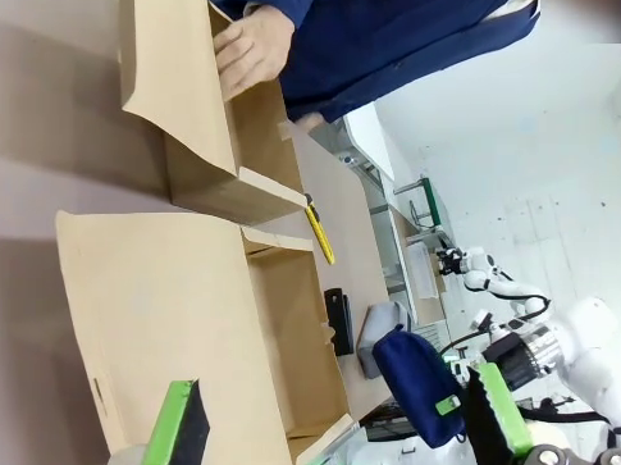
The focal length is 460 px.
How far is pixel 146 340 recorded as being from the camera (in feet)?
0.950

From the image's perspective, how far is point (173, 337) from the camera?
31.3 cm

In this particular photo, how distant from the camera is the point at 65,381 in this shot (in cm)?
30.6

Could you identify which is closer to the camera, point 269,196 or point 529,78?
point 269,196

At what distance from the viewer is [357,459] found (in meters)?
1.070

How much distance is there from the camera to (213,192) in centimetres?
48.5

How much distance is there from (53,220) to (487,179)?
388.0cm

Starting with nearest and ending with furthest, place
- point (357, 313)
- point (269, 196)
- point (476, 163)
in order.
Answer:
point (269, 196) < point (357, 313) < point (476, 163)

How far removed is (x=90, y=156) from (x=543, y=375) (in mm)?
732

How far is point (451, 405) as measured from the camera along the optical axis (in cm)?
70.9

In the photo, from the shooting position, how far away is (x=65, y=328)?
0.321 meters

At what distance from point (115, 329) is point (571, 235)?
12.711ft

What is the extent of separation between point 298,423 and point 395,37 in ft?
2.190

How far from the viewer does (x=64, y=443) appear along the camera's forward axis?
0.283m

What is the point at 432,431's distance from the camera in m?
0.704

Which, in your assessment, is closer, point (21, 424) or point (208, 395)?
point (21, 424)

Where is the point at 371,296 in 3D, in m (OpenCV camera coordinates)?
(0.153, 0.159, 1.144)

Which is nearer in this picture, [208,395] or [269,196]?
[208,395]

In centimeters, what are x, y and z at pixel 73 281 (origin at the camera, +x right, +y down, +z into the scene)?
(-14.4, 2.8, 25.6)

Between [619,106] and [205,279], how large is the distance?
429.7cm

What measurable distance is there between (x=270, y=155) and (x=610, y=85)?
3.838 metres

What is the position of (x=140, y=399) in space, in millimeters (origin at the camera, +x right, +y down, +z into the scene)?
(-108, 103, 266)

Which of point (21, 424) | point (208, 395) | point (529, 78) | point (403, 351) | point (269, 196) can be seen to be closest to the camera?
point (21, 424)
